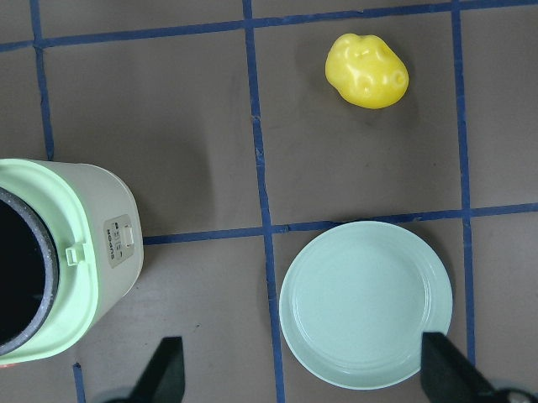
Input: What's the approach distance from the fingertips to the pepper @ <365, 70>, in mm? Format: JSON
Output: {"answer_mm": 264}
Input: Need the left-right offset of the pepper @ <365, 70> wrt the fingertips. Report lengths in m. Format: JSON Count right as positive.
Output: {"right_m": 0.086}
